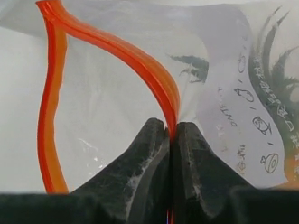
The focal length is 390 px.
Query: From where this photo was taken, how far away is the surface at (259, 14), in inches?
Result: 15.9
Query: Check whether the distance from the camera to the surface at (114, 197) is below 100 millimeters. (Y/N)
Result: Y
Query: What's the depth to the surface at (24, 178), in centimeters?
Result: 57.4
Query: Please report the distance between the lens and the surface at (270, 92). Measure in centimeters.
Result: 36.3
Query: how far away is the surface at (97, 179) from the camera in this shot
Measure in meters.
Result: 0.091
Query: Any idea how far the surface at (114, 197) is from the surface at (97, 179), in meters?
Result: 0.013
